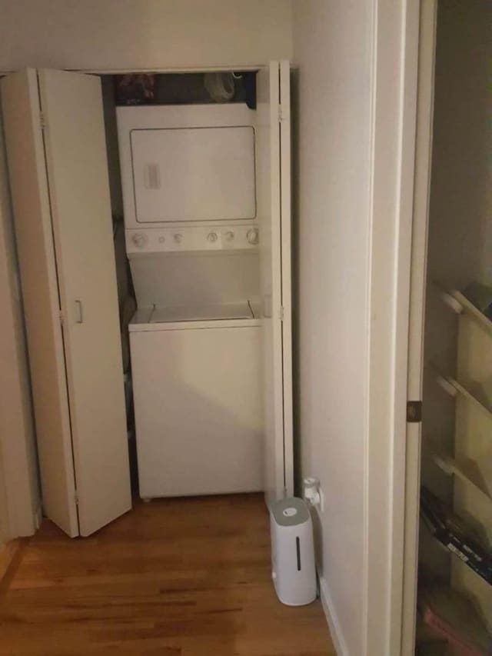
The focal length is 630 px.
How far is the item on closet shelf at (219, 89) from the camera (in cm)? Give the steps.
Edges: (204, 86), (235, 86)
True size ≈ 13.5 cm
Apparent size = 235 − 204 = 31 px
Depth = focal length × true size ÷ apparent size = 630 × 13.5 ÷ 31 = 274.4 cm
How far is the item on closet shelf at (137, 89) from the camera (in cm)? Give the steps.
Edges: (114, 89), (155, 89)
True size ≈ 17.9 cm
Apparent size = 155 − 114 = 41 px
Depth = focal length × true size ÷ apparent size = 630 × 17.9 ÷ 41 = 275.0 cm
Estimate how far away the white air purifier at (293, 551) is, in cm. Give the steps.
Edges: (289, 497), (296, 606)
True size ≈ 38.6 cm
Apparent size = √((296 − 289)² + (606 − 497)²) = 109 px
Depth = focal length × true size ÷ apparent size = 630 × 38.6 ÷ 109 = 223.1 cm
